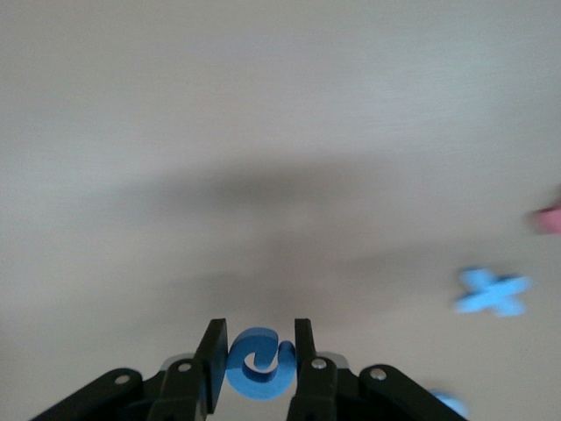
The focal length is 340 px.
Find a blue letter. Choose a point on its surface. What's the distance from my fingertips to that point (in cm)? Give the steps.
Where the fingertips would meet: pixel (260, 335), depth: about 16.4 cm
Blue letter: pixel (259, 361), depth: about 15.1 cm
Forward = object depth - fingertip depth = 15.1 - 16.4 = -1.3 cm
Right of the fingertips: about 0.0 cm
Down from the fingertips: about 0.7 cm
Total distance = sqrt(forward^2 + right^2 + down^2) = sqrt((-1.3)^2 + 0.0^2 + 0.7^2) = 1.5 cm
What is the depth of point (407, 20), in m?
0.184
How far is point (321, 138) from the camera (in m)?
0.207
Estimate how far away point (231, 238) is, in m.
0.226
